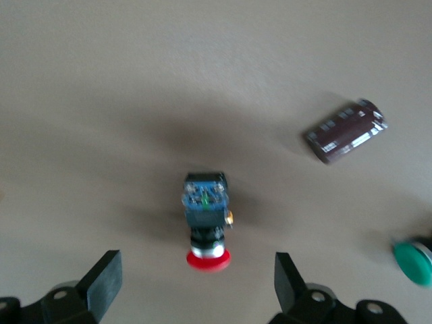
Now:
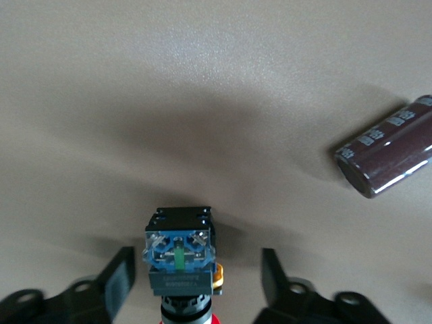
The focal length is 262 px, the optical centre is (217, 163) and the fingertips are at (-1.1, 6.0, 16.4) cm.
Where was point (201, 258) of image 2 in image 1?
[219, 201]
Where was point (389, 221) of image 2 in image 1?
[345, 183]
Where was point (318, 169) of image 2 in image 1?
[295, 146]
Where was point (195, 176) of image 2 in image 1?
[209, 154]
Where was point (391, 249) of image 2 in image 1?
[348, 204]
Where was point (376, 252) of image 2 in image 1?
[338, 206]
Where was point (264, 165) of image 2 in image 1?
[259, 144]
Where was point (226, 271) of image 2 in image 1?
[234, 221]
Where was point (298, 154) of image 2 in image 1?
[282, 137]
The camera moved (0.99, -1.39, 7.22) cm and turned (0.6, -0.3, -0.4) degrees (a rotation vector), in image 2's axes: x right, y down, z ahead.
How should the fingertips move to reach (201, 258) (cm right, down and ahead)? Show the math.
Same point in image 1: (219, 201)
Lens distortion: small
Without the rotation = (219, 201) rotated by (-0.6, 0.3, 0.4) degrees = (220, 204)
Disparity in y = 204 - 258 = -54 px
Pixels from centre = 204 - 163 = 41 px
Depth = (focal length * move down - pixels from centre * move ahead) / disparity = (262 * (-1.39) - 41 * 7.22) / (-54) = (-364.18 - 296.02) / (-54) = -660.2 / (-54) = 12.2 cm
Right of the camera = (x - centre x) * depth / focal length = (201 - 217) * 12.2 / 262 = -0.7 cm
Down from the camera = (y - centre y) * depth / focal length = (258 - 163) * 12.2 / 262 = 4.4 cm
Offset = (right, down, depth) - fingertips = (-0.7, 4.4, 12.2) - (-1.1, 6.0, 16.4) = (0.4, -1.6, -4.2) cm
If I closed now, would that point be between the fingertips? no
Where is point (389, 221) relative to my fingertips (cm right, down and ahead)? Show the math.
Same point in image 1: (345, 183)
Lens distortion: small
Without the rotation = (345, 183) rotated by (-0.6, 0.3, 0.4) degrees = (347, 187)
Disparity in x = 347 - 389 = -42 px
Pixels from centre = 347 - 217 = 130 px
Depth = (focal length * move right - pixels from centre * move ahead) / disparity = (262 * 0.99 - 130 * 7.22) / (-42) = (259.38 - 938.6) / (-42) = -679.22 / (-42) = 16.2 cm
Right of the camera: about 10.8 cm
Down from the camera: about 3.7 cm
Offset = (right, down, depth) - fingertips = (10.8, 3.7, 16.2) - (-1.1, 6.0, 16.4) = (11.9, -2.3, -0.2) cm
If I closed now, would that point be between the fingertips? no
